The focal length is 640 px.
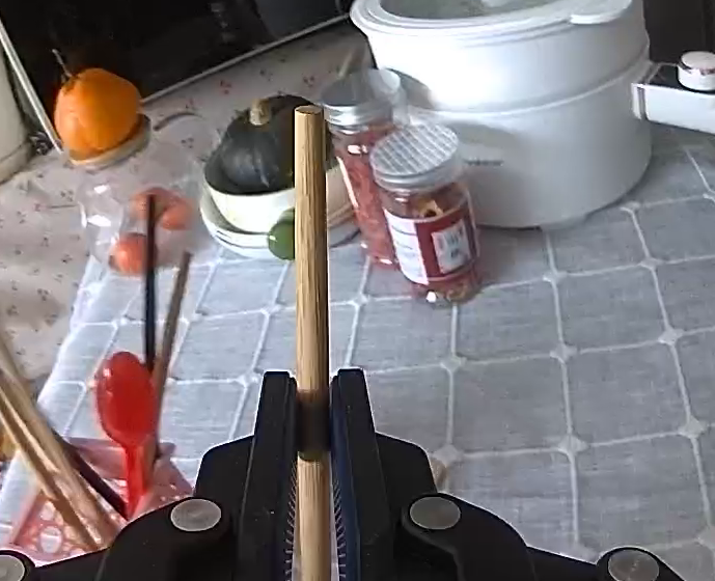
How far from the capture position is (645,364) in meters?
0.368

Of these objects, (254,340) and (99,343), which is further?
(99,343)

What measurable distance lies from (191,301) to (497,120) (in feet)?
0.969

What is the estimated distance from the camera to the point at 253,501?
0.278 feet

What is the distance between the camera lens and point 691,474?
0.305m

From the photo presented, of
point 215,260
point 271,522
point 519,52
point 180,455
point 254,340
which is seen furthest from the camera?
point 215,260

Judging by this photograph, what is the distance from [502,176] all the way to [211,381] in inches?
10.20

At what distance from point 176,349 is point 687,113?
1.393ft

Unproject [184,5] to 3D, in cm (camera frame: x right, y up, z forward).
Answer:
(-17.4, 28.6, 58.3)

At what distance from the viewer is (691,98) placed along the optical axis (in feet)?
1.254

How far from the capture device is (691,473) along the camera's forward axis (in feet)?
1.002

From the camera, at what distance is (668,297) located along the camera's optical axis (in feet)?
1.306

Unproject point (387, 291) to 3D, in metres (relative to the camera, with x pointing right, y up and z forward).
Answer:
(0.023, -0.001, 0.488)

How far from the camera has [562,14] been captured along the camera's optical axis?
356 millimetres

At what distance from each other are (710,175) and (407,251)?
0.882ft

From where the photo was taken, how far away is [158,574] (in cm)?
6.7

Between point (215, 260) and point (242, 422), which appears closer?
point (242, 422)

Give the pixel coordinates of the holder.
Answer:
[39, 533]
